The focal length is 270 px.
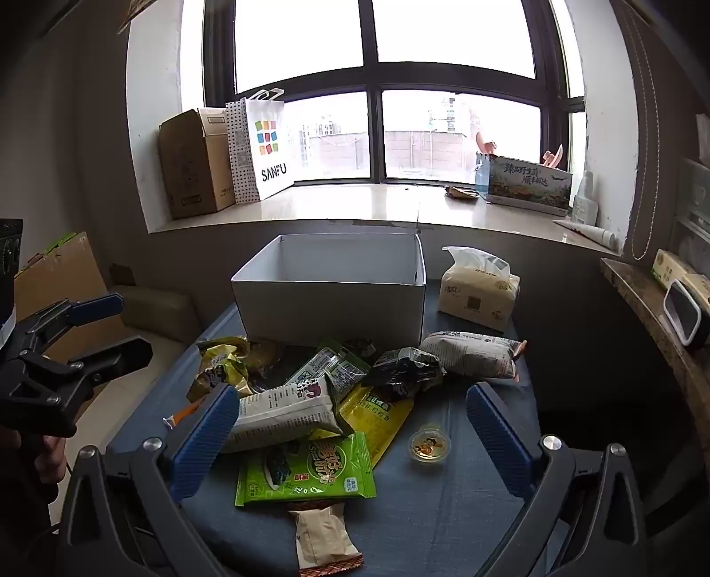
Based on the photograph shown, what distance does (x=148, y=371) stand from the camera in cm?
72.5

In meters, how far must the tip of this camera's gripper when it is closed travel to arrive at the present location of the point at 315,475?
0.178

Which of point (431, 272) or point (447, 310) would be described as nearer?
point (447, 310)

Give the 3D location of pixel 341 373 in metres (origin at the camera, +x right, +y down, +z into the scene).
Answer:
(-0.011, 0.084, 0.340)

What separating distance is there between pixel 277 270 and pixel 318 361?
27.3 centimetres

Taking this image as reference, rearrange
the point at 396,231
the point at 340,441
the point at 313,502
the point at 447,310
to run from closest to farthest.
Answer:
1. the point at 313,502
2. the point at 340,441
3. the point at 447,310
4. the point at 396,231

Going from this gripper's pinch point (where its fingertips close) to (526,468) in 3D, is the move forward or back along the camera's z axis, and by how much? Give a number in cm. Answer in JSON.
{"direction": "back", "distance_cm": 7.3}

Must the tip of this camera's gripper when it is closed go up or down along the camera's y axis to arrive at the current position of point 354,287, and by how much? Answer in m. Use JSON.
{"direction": "up", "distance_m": 0.062}

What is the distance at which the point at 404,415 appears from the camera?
30.6cm

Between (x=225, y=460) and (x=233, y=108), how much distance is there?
3.308 ft

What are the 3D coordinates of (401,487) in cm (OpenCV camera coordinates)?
(5.5, 18.9, 23.9)

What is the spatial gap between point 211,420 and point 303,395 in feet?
0.653

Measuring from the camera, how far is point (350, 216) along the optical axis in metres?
0.606

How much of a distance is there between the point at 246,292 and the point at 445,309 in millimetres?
347

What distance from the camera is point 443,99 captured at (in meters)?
0.794

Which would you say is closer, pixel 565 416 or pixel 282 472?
pixel 282 472

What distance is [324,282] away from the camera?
367mm

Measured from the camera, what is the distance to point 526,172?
2.102 feet

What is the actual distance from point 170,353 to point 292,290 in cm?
73.2

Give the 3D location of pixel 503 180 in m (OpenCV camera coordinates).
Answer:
(0.473, -0.390, 0.681)

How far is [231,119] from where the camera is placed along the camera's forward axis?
724 mm

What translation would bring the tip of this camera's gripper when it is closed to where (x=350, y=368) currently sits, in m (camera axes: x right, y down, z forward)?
(0.000, 0.043, 0.219)

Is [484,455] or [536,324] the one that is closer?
[484,455]

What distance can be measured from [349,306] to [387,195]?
0.581 m

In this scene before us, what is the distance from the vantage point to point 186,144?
0.691 m

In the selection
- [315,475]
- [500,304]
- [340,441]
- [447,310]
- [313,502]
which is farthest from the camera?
[447,310]

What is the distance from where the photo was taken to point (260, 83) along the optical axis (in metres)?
0.901
